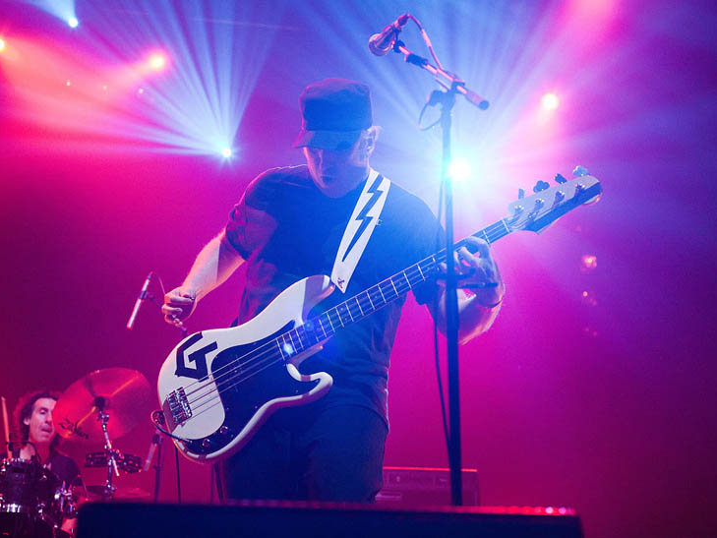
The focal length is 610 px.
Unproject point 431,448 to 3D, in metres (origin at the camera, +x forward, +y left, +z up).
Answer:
(5.41, -0.65, -1.60)

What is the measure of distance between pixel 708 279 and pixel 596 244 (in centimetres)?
88

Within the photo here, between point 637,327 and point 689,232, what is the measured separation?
2.81ft

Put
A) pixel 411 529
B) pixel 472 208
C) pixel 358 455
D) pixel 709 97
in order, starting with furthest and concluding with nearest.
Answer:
pixel 472 208 > pixel 709 97 > pixel 358 455 > pixel 411 529

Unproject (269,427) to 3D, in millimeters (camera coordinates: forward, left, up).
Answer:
(2301, 334, -598)

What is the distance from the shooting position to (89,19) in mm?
6180

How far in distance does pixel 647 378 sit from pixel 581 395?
0.53 metres

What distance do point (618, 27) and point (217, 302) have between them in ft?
14.3

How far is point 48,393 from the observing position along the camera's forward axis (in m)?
5.87

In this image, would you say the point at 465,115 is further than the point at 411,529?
Yes

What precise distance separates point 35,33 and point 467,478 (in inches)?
231

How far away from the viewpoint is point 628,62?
5.08 metres

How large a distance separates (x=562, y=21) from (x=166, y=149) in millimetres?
4053

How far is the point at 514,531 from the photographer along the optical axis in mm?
1122

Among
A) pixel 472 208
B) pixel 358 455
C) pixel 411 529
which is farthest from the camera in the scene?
pixel 472 208

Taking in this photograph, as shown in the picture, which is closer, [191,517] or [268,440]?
[191,517]

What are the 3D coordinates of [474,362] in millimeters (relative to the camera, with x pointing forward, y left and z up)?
(5455, -1037, -835)

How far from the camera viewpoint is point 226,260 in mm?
2963

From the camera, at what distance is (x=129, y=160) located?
21.0ft

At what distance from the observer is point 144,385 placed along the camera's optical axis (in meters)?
5.21

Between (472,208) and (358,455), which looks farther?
(472,208)

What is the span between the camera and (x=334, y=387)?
7.57ft

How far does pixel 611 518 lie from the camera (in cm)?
482
